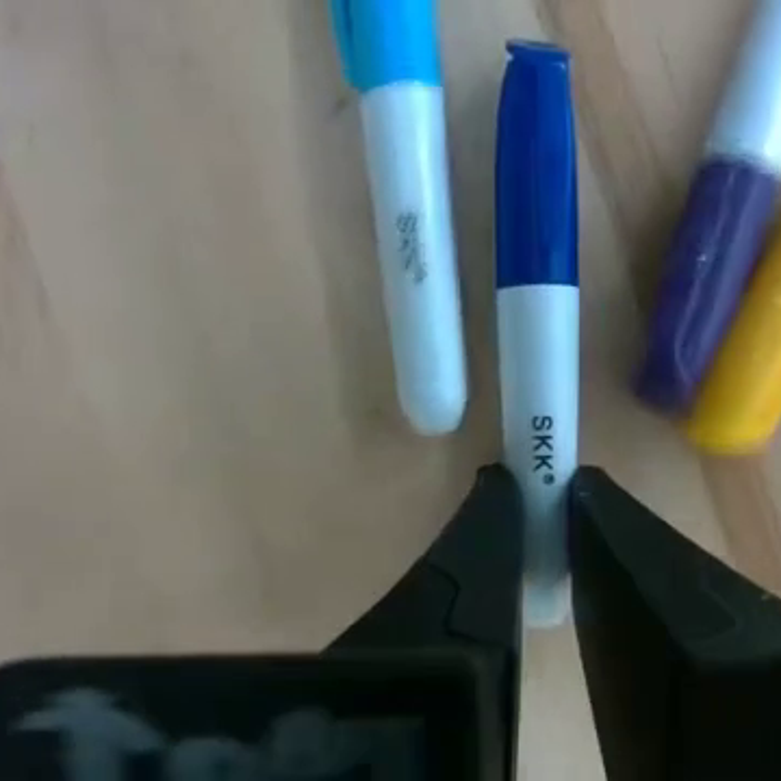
### what depth is the yellow-capped marker at (775, 343) at
~10.3 centimetres

### i wonder if the blue-capped marker at (539, 196) is wider than 2.8 centimetres
Nope

### Okay, and how long is the blue-capped marker at (539, 196)?
~8.5 centimetres

### I want to know how far the blue-capped marker at (539, 196) is from the camera.
~9.9 centimetres

